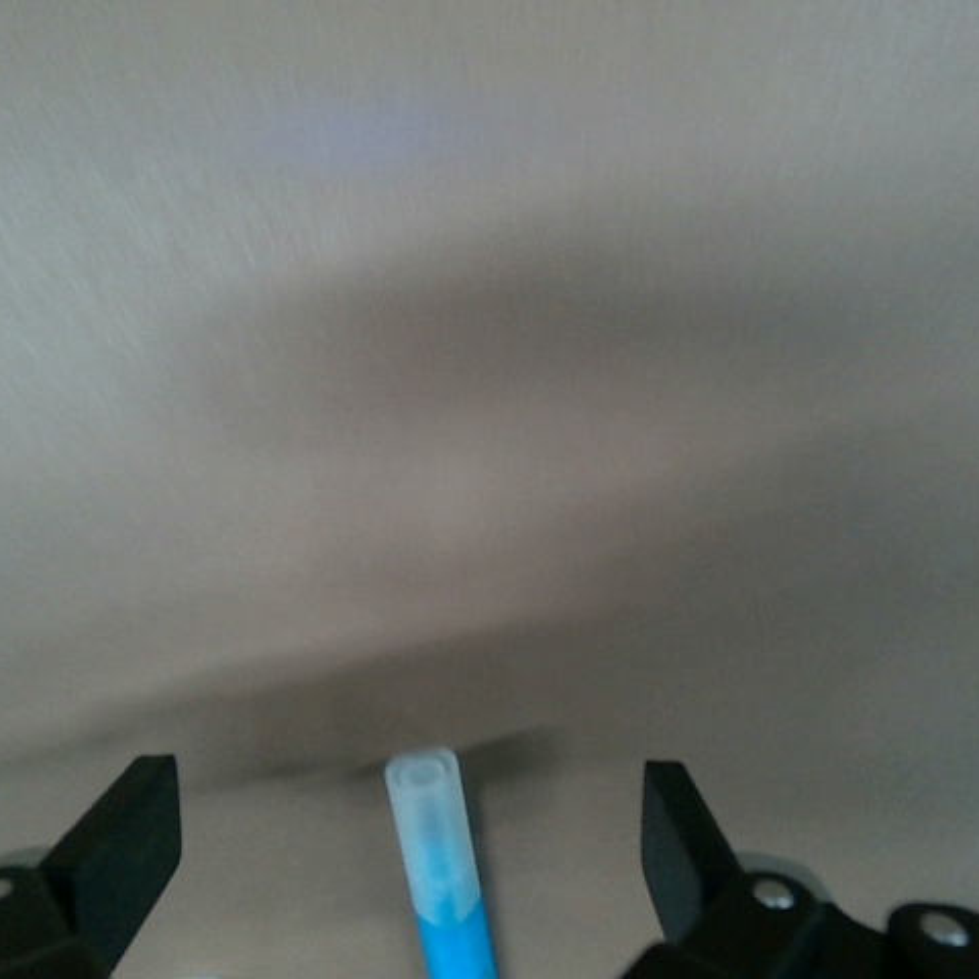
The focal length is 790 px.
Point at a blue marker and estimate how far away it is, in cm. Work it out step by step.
Position in the image: (423, 780)
Edge pixels: (407, 874), (473, 862)
Apparent span = sqrt((473 - 407)**2 + (874 - 862)**2) = 67 px
Physical span ~ 1.5 cm
Depth = focal length * physical span / apparent span = 790 * 1.5 / 67 = 17.7 cm
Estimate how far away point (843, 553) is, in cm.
16.8
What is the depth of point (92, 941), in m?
0.115
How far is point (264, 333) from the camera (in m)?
0.150
